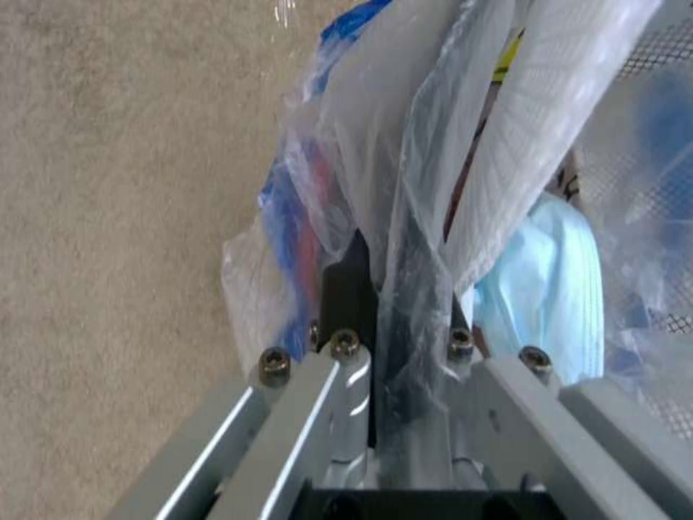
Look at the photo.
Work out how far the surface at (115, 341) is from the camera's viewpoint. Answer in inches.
Estimated at 14.0 in.
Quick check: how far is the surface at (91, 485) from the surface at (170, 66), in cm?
About 32.6 cm.
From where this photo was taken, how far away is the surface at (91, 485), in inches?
Depth: 13.7 in.
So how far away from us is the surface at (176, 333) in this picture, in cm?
About 37.3 cm from the camera.
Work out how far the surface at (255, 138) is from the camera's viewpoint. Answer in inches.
Approximately 15.2 in.
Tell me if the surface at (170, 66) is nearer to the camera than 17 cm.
No.
